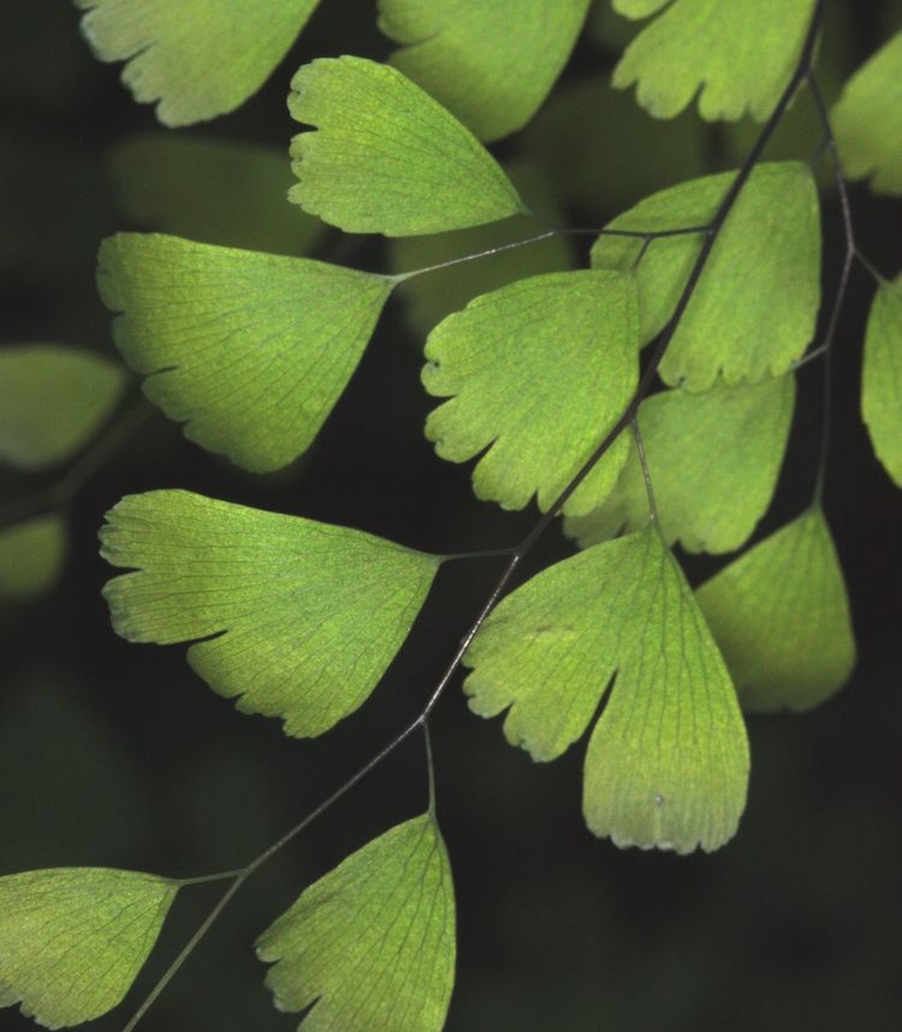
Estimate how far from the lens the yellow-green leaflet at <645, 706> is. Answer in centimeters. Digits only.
8.1
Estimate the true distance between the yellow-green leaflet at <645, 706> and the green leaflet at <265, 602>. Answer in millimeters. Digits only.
18
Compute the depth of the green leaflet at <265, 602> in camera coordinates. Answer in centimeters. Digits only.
7.9
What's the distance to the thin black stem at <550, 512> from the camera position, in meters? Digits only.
0.080
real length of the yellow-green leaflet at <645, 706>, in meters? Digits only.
0.015
